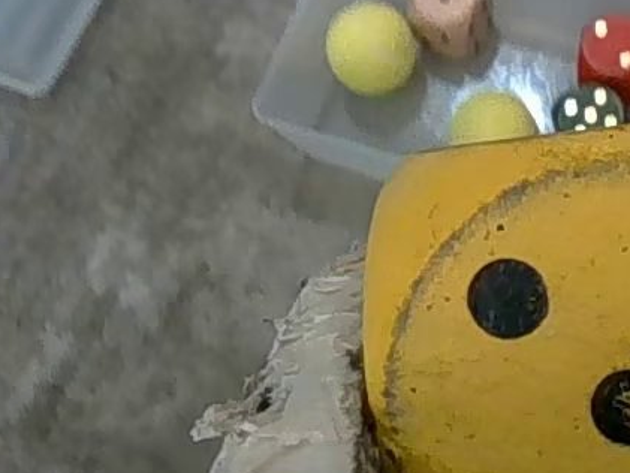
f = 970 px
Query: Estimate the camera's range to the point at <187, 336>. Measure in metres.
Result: 0.736
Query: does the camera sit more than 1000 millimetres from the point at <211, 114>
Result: no
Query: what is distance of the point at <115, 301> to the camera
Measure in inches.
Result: 30.1
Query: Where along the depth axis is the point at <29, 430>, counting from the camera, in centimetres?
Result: 74.9
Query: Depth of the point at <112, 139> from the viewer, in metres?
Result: 0.812
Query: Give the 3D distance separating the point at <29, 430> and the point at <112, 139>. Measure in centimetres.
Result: 23.0
